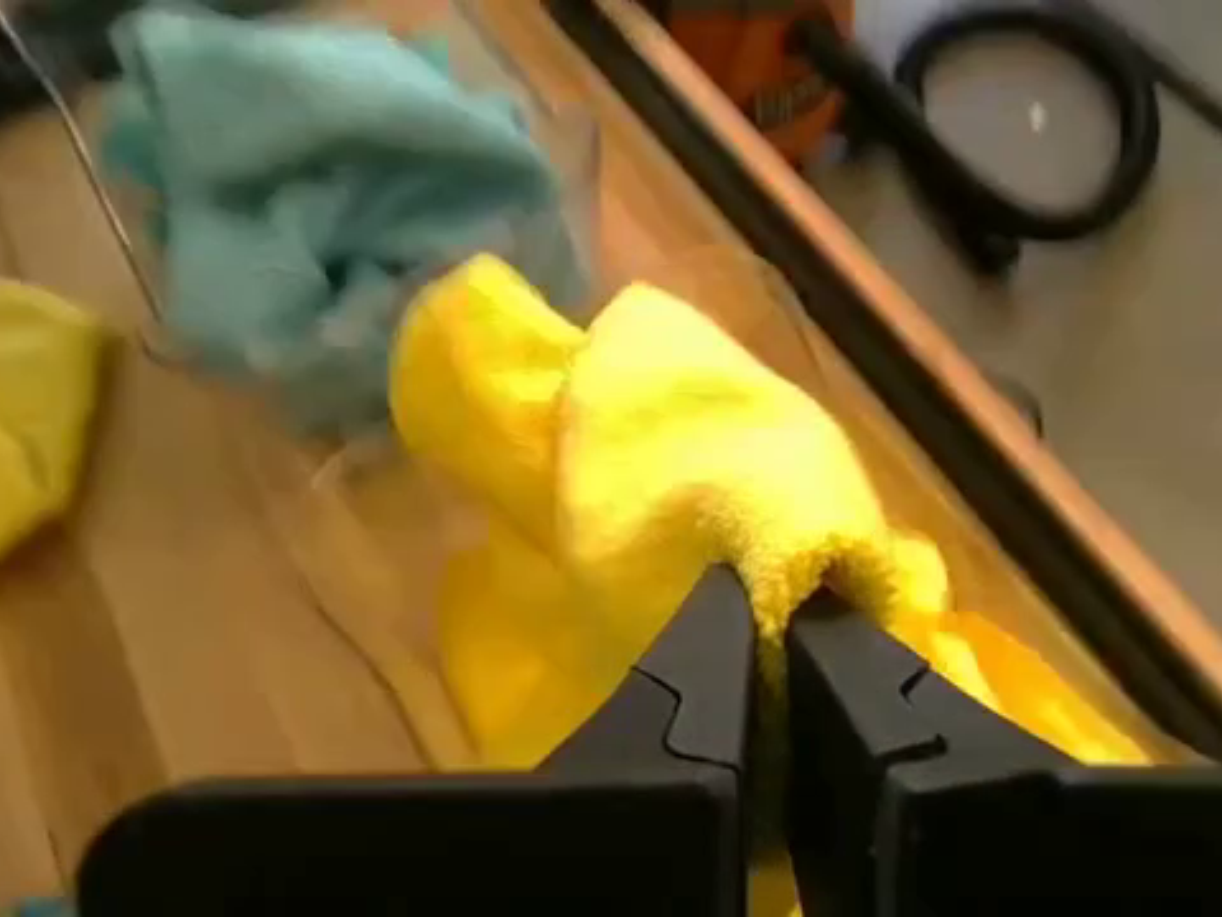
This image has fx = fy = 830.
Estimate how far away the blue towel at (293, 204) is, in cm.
30.3
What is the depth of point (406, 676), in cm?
32.4
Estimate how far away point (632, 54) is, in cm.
45.6
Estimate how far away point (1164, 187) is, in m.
1.517
